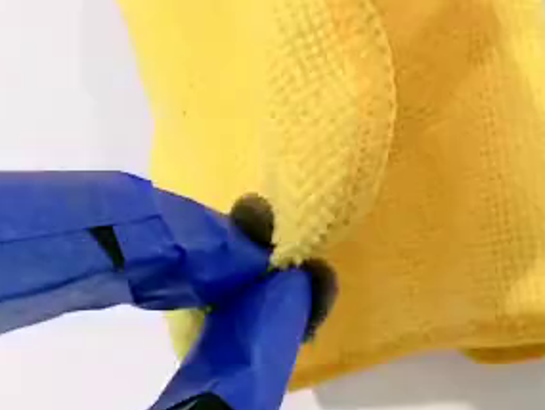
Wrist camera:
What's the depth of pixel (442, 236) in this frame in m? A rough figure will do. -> ~0.18 m
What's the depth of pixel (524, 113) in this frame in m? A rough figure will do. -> ~0.17 m
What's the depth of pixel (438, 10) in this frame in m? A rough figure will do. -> ~0.17 m
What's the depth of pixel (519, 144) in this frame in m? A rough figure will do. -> ~0.17 m
